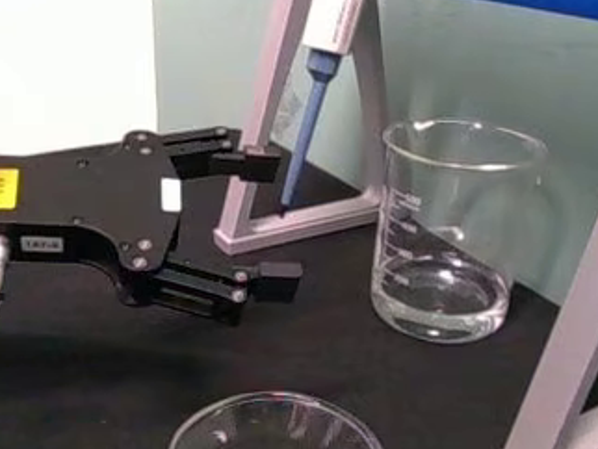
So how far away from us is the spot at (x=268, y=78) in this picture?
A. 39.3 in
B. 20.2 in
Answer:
B.
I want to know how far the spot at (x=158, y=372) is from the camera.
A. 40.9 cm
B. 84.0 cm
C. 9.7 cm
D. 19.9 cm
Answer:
A.
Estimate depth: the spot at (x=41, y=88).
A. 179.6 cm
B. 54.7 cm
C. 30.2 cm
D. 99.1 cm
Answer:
D.
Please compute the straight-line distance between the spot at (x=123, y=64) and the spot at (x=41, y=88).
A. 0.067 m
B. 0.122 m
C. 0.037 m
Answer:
B.
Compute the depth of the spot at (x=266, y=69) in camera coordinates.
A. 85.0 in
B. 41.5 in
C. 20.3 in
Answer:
C.
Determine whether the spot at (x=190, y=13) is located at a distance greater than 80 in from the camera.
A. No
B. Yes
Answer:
A.
